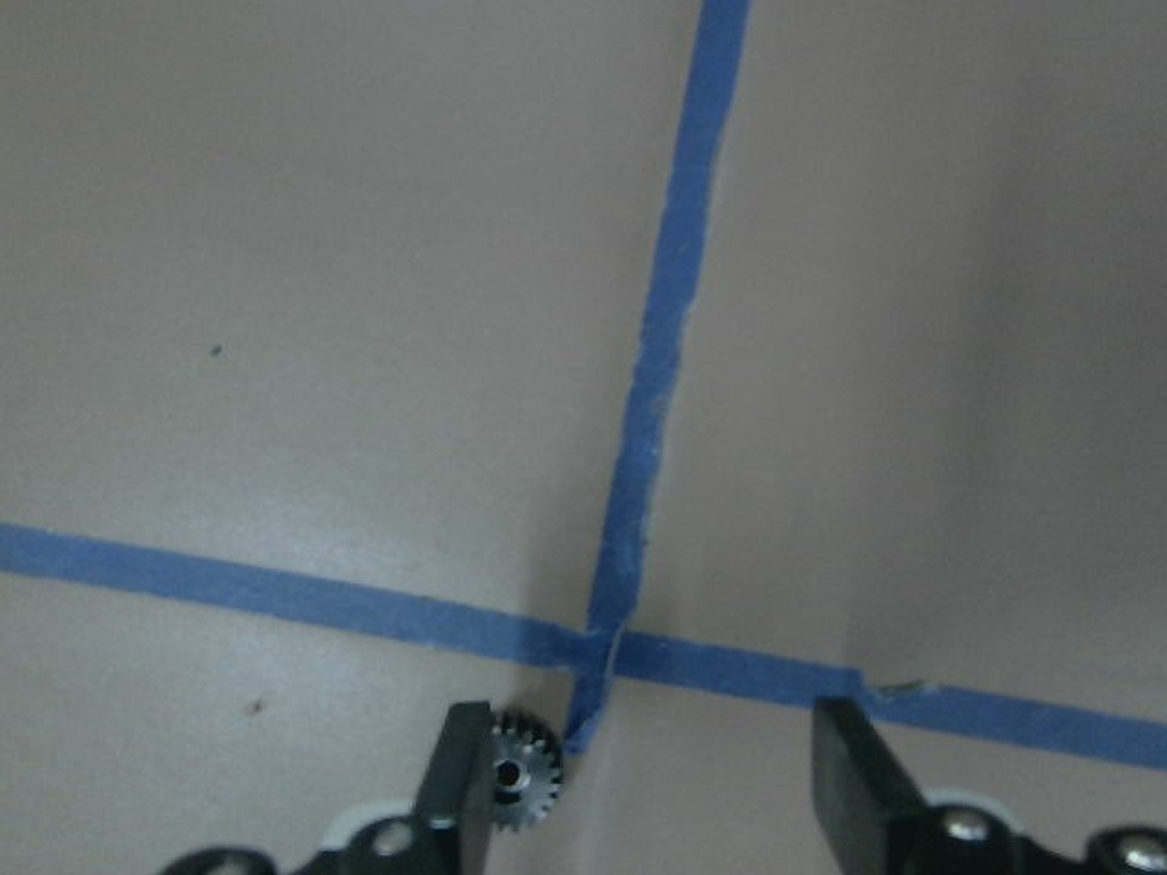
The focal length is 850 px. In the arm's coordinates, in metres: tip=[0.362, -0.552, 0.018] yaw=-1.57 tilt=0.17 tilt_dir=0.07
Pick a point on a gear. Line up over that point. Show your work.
Gear: at (529, 757)
Spot straight below the gripper: (644, 713)
Offset right in the image: about -0.024 m
Offset up in the image: about -0.007 m
Image right, in the arm's axes = (cos(yaw), sin(yaw)) = (cos(-1.57), sin(-1.57)) = (0.001, -1.000)
Image up, in the arm's axes = (-sin(yaw), cos(yaw)) = (1.000, 0.001)
Move = offset right * image right + offset up * image up = -0.024 * (0.001, -1.000) + (-0.007) * (1.000, 0.001) = (-0.007, 0.024) m
New position = tip + move = (0.362, -0.552) + (-0.007, 0.024) = (0.355, -0.528) m
Distance to move = sqrt((-0.007)^2 + 0.024^2) = 0.025 m
Lined up to begin with (within 0.02 m)? 0.025 >= 0.02, so no
